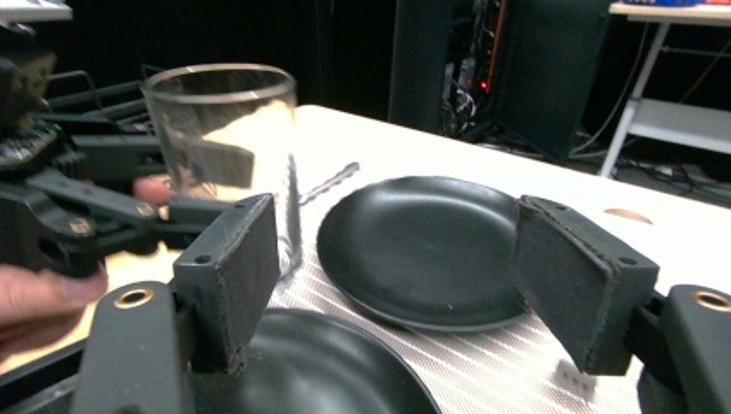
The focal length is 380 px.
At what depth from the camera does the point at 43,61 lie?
150 mm

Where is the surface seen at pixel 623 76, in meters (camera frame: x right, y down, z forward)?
(1.121, -0.563, 1.609)

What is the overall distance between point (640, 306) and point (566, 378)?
21.7cm

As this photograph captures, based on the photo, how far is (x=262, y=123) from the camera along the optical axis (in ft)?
0.50

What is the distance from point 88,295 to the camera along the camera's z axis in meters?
0.14

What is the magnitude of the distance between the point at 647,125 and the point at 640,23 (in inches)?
16.30

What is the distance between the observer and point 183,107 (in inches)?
5.51

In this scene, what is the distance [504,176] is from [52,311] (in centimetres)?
45.0

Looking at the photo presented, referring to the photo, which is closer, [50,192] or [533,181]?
[50,192]

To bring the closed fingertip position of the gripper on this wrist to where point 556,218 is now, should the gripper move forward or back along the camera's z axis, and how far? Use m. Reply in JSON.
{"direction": "back", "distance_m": 0.027}

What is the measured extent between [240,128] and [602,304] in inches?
5.17

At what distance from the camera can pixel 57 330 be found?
15.6 centimetres

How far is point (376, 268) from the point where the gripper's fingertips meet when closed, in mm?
218

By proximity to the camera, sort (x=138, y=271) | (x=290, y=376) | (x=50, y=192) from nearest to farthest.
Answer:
(x=50, y=192)
(x=290, y=376)
(x=138, y=271)

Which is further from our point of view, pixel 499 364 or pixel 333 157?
pixel 333 157

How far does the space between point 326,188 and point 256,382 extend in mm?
257

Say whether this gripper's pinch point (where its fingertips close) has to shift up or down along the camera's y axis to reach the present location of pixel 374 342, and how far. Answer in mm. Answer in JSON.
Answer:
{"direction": "down", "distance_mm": 76}

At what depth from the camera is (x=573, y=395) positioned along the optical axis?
235mm

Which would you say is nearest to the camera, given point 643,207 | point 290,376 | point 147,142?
point 147,142

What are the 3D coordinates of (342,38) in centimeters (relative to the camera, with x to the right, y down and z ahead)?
(-8.8, -66.8, 148.6)

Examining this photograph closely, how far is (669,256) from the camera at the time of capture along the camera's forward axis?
34.3cm

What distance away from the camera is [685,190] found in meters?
1.59

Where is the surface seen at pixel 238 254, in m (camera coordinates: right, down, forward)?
(-0.025, 0.009, 0.074)

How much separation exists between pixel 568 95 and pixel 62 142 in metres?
1.65

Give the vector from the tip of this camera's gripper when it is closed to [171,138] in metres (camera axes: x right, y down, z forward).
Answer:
(-0.085, -0.034, 0.036)

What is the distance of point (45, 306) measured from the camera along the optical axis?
136 millimetres

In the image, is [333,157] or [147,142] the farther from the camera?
[333,157]
